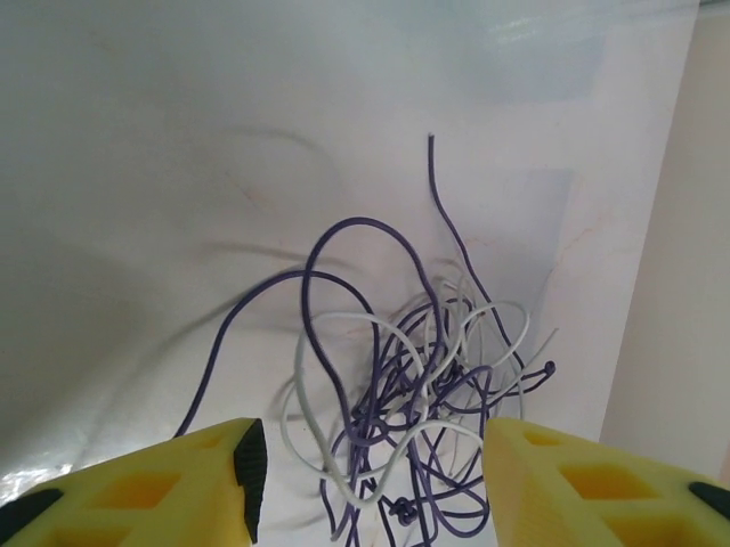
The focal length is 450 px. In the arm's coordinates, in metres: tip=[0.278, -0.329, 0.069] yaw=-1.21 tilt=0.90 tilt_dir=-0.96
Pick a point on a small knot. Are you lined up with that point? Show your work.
Small knot: at (402, 507)
Going straight down, the gripper lands at: (233, 371)
Gap right in the image ≈ 0.075 m
Gap up in the image ≈ -0.096 m
Image right, in the arm's axes = (cos(yaw), sin(yaw)) = (cos(-1.21), sin(-1.21)) = (0.353, -0.936)
Image up, in the arm's axes = (-sin(yaw), cos(yaw)) = (0.936, 0.353)
Move = gap right · image right + gap up · image up = 0.075 · (0.353, -0.936) + (-0.096) · (0.936, 0.353) = (-0.063, -0.104) m
Goal = tip + move = (0.278, -0.329) + (-0.063, -0.104) = (0.215, -0.433) m
Distance to move = √((-0.063)² + (-0.104)²) = 0.122 m
Lined up (within 0.02 m)? 0.122 ≥ 0.02, so no
